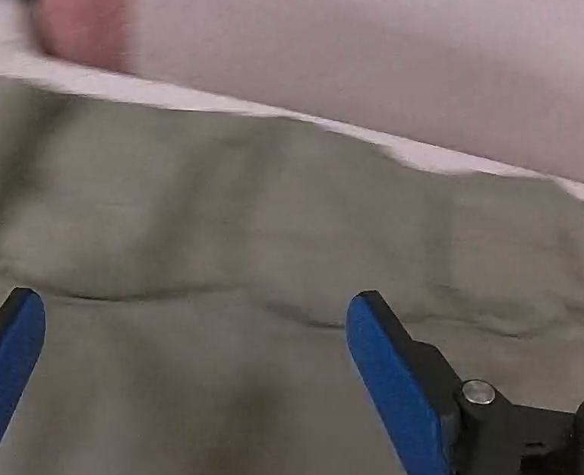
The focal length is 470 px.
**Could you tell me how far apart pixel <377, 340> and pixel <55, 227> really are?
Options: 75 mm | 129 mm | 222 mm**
129 mm

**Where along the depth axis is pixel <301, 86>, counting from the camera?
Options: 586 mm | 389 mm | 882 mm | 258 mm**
389 mm

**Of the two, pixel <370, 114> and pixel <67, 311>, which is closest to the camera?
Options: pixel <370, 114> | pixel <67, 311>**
pixel <67, 311>

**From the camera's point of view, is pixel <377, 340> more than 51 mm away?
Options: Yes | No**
Yes

